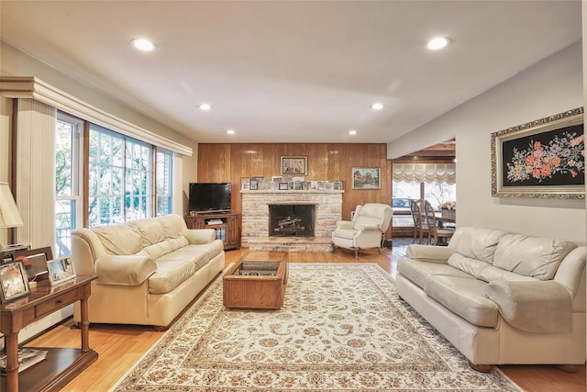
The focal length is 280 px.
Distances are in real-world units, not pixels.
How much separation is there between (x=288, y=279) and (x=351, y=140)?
3.70 meters

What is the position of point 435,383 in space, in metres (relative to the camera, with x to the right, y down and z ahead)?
(0.95, 1.25, 1.85)

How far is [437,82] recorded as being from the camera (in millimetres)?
2889

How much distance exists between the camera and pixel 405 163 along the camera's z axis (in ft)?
25.3

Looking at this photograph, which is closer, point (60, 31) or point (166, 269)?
point (60, 31)

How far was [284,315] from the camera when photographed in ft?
9.27

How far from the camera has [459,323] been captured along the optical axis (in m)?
2.09

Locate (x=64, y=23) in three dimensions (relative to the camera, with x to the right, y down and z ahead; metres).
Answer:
(-1.59, -1.20, 1.92)

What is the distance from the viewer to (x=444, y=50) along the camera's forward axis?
7.35ft

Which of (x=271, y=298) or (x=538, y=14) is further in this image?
(x=271, y=298)

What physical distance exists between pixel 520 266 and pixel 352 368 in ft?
5.26

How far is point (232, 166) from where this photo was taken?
667 centimetres

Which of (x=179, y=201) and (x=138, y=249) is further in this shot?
(x=179, y=201)

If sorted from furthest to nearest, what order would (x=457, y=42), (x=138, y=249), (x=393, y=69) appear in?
(x=138, y=249) → (x=393, y=69) → (x=457, y=42)

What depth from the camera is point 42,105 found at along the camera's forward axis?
8.12 feet

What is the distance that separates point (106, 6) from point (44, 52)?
1.14m

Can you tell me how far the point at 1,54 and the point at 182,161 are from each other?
3574 mm

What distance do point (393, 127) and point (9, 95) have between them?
492cm

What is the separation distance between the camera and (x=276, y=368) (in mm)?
1976

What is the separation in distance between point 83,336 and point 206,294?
1.47m

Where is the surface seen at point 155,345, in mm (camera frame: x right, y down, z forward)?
(-1136, 1230, 2273)

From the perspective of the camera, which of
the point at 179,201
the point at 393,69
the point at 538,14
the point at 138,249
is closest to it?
the point at 538,14

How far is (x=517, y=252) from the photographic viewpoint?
2.33 meters
